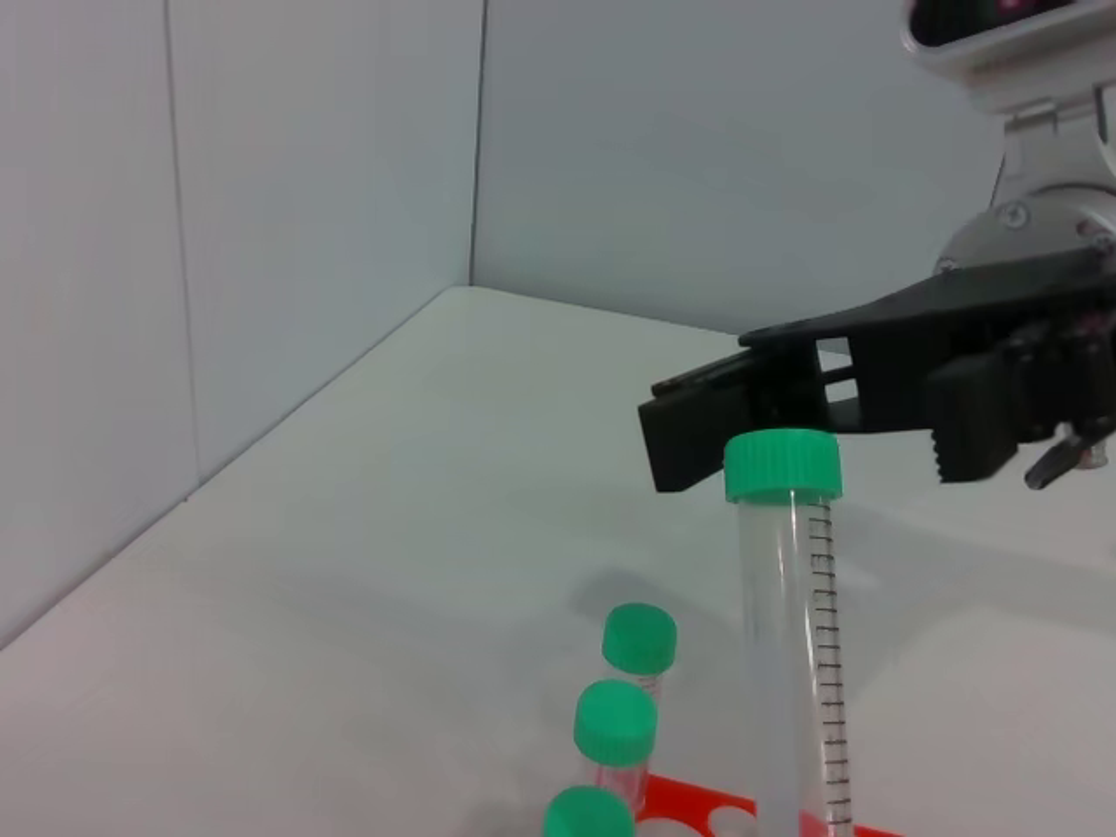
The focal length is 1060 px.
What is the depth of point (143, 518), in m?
0.522
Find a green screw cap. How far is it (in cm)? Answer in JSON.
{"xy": [618, 715], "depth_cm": 26.8}
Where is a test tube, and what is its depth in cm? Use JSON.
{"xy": [640, 632], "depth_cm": 30.1}
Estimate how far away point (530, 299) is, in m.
0.858
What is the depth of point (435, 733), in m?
0.420
